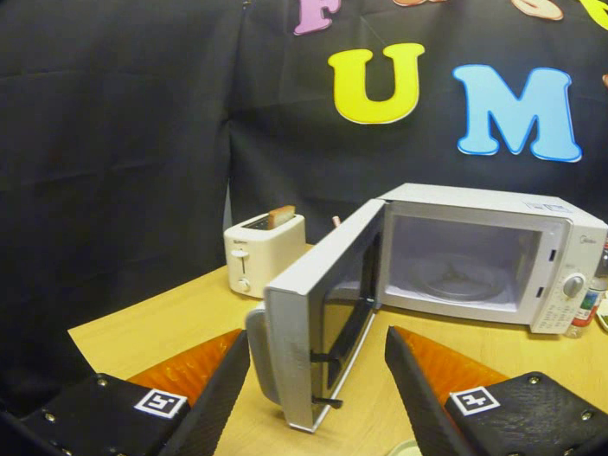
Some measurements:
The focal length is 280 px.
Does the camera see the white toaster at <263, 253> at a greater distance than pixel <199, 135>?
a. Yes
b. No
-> b
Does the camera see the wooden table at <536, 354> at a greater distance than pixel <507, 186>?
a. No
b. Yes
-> a
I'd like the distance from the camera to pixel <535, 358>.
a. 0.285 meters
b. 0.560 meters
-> a
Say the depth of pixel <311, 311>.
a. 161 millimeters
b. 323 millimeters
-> a
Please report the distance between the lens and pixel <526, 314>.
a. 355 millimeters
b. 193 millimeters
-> a
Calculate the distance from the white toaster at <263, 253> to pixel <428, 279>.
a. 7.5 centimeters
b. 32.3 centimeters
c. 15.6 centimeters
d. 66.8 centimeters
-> b
